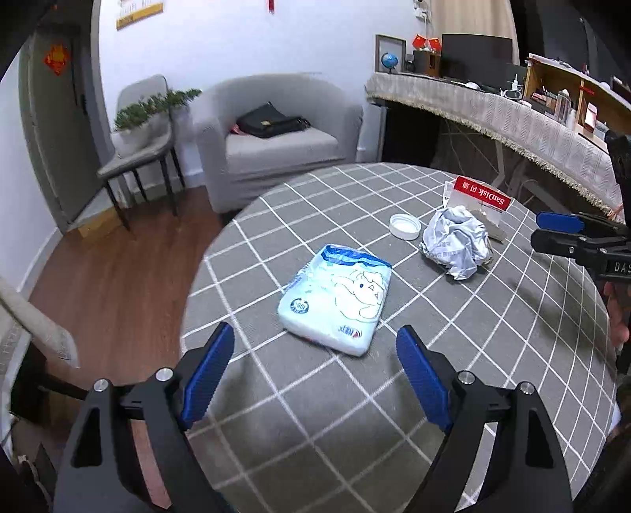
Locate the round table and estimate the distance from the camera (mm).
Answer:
(493, 356), 126 mm

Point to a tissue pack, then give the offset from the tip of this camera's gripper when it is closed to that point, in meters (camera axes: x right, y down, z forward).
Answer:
[336,298], offset (0.014, -0.013, 0.012)

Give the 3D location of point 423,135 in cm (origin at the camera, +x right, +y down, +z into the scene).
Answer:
(73.3, -83.6, 134.1)

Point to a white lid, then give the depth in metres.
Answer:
(405, 226), 0.215 metres

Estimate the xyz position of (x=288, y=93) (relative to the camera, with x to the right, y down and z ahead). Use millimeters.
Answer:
(-139, -936, 1112)

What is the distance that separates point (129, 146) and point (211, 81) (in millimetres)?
607

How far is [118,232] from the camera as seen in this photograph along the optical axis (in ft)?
3.64

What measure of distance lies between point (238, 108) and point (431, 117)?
1.21 metres

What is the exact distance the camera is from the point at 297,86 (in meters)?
1.08

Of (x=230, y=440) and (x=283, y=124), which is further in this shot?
(x=283, y=124)

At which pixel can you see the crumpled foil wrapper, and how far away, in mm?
[457,241], 162 mm

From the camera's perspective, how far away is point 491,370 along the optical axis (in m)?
0.12

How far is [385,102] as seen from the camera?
1224 mm

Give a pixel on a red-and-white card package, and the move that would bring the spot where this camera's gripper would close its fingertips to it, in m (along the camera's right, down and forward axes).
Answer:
(479,199), offset (0.190, -0.105, 0.093)

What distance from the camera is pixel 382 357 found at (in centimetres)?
13.4

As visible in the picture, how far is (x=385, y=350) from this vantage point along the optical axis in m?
0.14

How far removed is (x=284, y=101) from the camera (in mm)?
1134

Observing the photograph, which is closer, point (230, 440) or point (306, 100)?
point (230, 440)

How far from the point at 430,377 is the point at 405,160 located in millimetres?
1668

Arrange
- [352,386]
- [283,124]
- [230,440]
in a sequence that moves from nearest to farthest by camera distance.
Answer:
[230,440] → [352,386] → [283,124]

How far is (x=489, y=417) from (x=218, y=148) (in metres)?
0.98

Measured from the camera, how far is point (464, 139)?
116.3 centimetres
